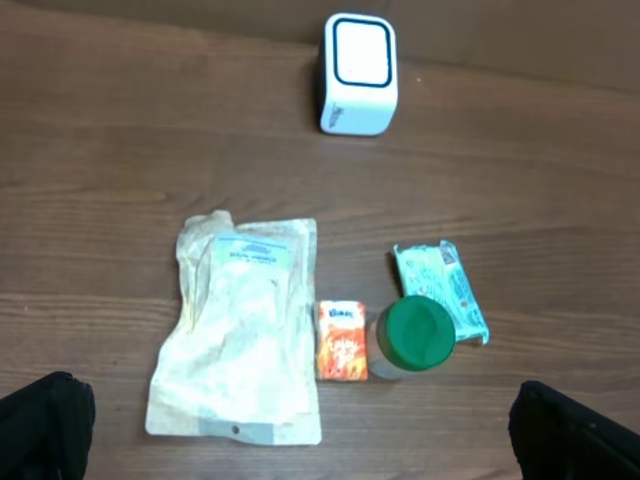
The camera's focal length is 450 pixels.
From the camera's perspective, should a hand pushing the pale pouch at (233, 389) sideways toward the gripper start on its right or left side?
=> Left.
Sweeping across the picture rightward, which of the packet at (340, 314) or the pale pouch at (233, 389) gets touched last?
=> The packet.
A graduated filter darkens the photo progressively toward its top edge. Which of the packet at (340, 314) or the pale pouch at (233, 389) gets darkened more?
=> The packet.
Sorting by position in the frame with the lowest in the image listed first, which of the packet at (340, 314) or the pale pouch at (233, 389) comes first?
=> The pale pouch.
